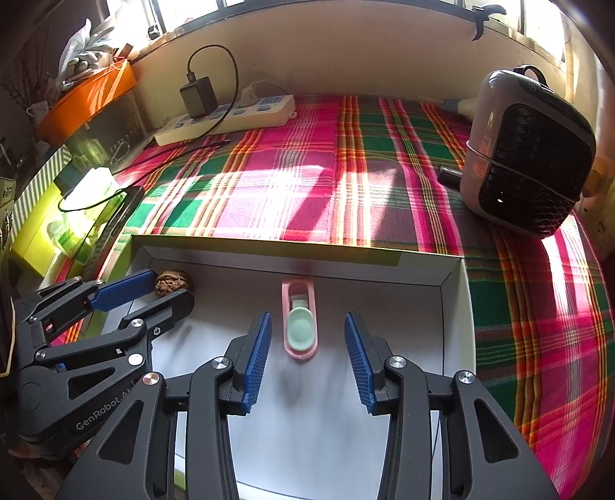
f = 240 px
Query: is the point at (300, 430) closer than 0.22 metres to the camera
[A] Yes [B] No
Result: [A]
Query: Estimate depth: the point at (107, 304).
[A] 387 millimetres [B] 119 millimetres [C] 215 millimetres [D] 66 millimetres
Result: [B]
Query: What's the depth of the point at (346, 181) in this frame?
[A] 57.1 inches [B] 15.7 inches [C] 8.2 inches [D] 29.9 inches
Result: [C]
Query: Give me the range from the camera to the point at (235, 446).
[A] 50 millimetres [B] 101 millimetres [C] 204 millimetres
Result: [B]
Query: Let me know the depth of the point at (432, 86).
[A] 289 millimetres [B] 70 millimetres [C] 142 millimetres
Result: [A]
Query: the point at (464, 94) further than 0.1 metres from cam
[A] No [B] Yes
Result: [B]
